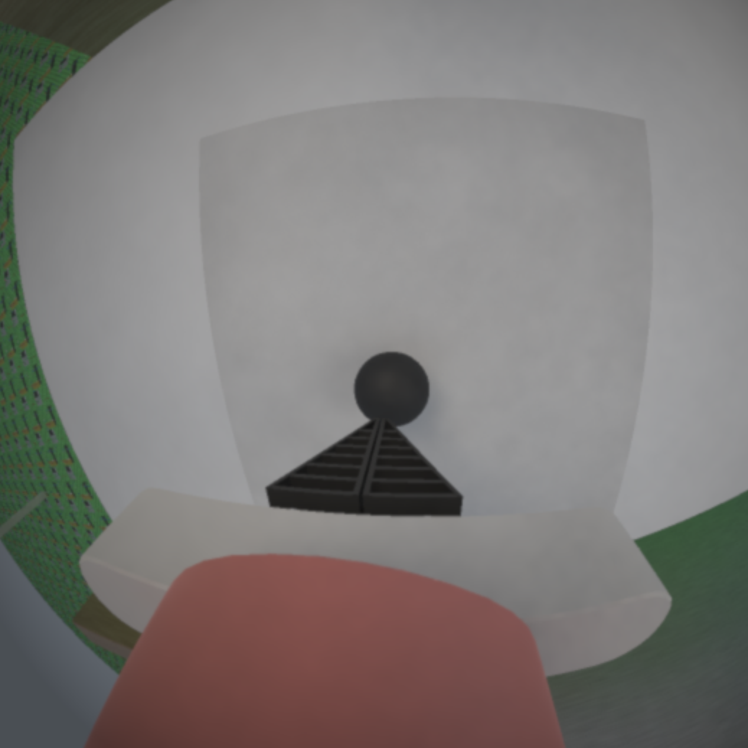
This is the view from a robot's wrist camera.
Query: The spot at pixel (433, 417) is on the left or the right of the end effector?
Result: right
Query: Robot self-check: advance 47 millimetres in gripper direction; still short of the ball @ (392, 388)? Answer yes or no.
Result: no
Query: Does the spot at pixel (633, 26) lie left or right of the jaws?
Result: right
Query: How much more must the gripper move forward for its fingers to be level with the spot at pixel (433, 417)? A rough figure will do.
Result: 58 millimetres
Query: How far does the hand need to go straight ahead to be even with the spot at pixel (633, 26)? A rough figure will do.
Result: 53 millimetres
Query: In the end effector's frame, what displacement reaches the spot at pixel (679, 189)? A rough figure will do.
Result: 182 millimetres to the right, 131 millimetres up, 53 millimetres forward
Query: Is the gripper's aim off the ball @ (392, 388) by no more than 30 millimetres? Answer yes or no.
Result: yes
